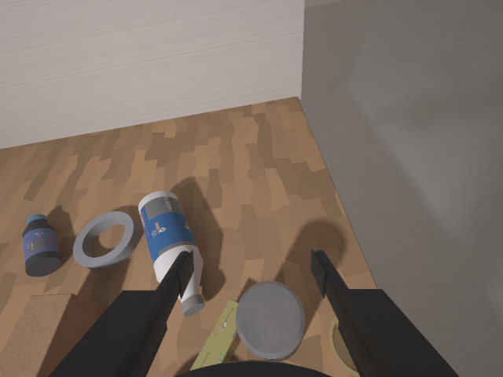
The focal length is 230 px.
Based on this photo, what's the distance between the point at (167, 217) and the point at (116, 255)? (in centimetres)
~11.4 centimetres
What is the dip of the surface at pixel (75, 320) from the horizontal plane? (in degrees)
~90 deg
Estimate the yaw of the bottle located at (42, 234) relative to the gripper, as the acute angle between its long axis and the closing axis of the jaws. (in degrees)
~53 deg
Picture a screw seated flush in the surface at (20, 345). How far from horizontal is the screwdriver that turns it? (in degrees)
~90 deg
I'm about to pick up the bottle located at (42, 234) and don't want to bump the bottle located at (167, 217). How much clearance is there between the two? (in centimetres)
~15.4 centimetres
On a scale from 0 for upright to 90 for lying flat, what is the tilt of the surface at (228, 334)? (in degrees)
~90 deg
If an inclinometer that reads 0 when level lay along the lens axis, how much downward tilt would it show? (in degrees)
~52 deg
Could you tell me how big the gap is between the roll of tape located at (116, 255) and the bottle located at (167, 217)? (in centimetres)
~2.1 centimetres
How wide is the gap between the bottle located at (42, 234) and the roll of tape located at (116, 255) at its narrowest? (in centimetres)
~2.6 centimetres
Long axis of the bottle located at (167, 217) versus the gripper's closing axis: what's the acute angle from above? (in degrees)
~62 deg
